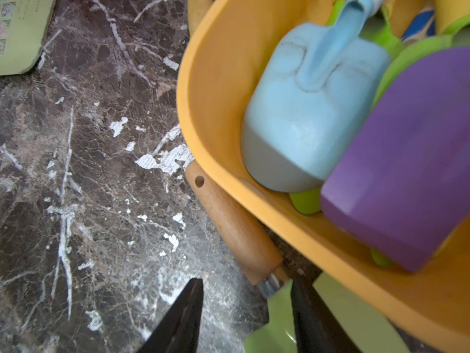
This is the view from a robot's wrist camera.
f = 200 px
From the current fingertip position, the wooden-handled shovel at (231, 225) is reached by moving 0.7 cm to the left, 1.6 cm up and 2.5 cm forward.
